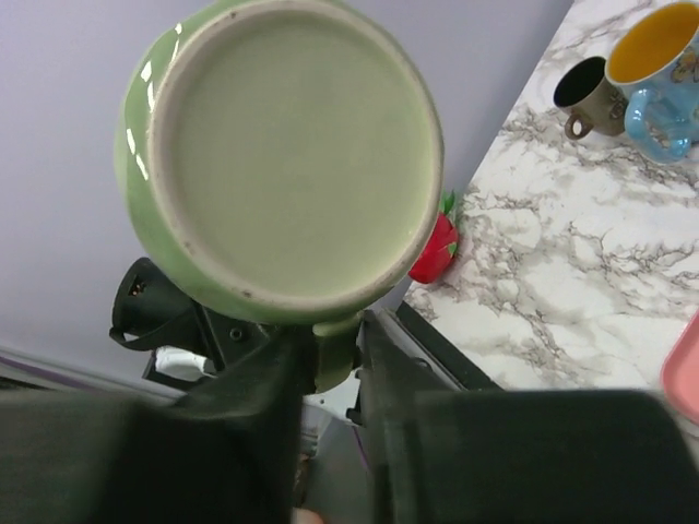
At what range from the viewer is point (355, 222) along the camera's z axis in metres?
0.100

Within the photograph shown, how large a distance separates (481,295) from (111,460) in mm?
616

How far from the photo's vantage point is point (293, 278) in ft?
0.327

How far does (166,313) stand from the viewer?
0.286 metres

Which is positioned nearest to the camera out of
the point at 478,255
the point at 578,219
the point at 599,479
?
the point at 599,479

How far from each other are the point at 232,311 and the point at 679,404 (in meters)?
0.410

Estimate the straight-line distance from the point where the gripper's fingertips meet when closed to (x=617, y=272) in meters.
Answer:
0.424

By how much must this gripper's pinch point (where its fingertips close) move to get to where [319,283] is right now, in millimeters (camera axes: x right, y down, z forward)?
(-2, -15, -48)

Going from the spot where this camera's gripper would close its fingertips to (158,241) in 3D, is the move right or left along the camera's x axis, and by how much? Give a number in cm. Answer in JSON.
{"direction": "left", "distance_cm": 3.8}

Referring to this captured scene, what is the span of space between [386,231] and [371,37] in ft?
0.143

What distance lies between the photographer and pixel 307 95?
0.310ft

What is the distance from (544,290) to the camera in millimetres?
528

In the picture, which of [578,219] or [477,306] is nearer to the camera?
[578,219]

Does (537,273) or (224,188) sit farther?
(537,273)

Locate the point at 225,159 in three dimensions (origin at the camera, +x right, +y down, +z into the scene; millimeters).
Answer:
(-28, -23, 95)

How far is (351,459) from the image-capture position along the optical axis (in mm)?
707

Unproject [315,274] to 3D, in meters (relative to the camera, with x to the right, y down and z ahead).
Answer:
(-0.009, 0.002, 0.100)

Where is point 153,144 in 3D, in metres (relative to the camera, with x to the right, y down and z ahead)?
(-0.041, -0.025, 0.088)

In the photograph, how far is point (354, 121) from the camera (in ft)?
0.316

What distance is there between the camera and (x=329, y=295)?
10.2 cm

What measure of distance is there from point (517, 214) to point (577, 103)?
178 mm

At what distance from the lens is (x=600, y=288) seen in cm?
46.6

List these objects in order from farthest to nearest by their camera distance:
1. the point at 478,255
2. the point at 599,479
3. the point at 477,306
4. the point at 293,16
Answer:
the point at 478,255 > the point at 477,306 > the point at 293,16 > the point at 599,479

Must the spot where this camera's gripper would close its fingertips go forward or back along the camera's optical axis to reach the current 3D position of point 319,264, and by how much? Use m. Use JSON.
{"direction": "back", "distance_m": 0.049}

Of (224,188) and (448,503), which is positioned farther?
(224,188)

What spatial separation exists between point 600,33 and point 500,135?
0.196m

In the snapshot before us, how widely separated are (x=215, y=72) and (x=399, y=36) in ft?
2.219
